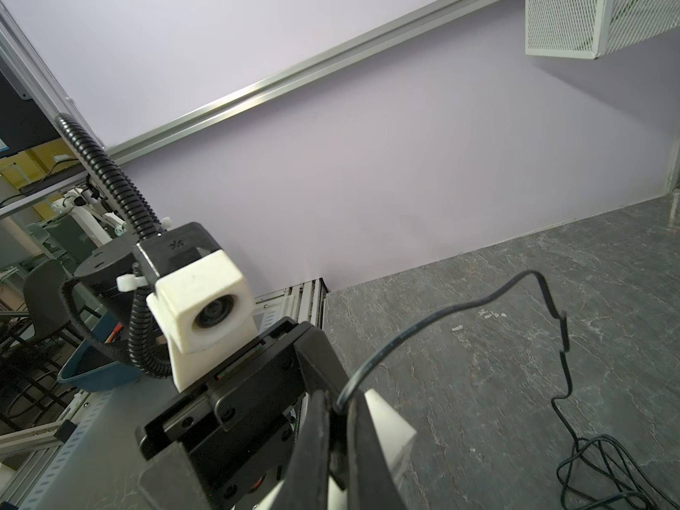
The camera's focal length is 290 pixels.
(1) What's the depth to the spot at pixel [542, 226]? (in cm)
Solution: 60.5 cm
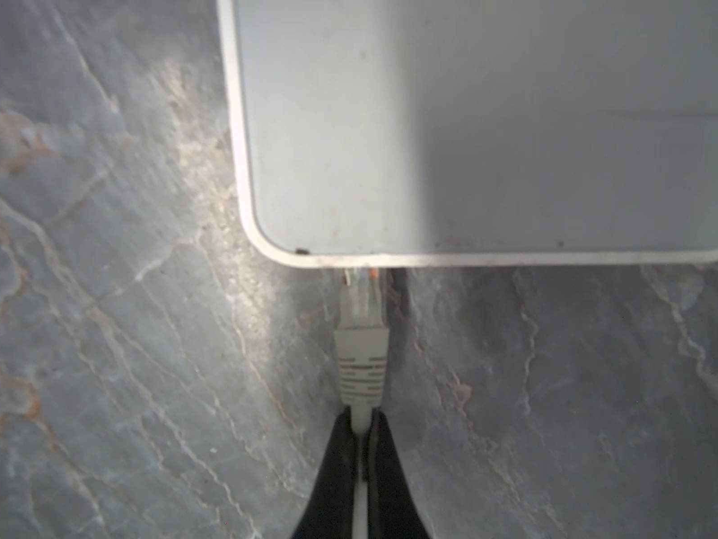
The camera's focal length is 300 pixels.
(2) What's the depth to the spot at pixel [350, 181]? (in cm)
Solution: 6.4 cm
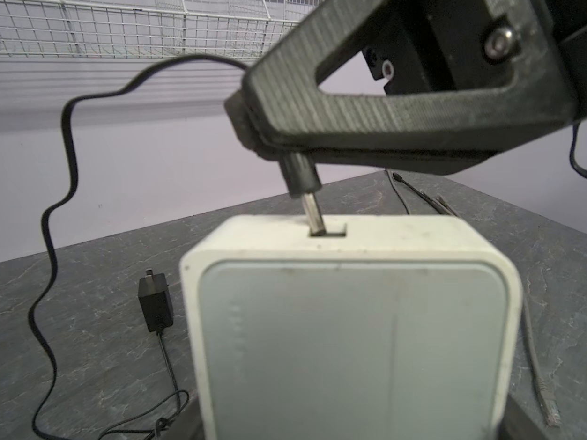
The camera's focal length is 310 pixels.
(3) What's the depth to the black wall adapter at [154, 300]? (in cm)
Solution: 38.1 cm
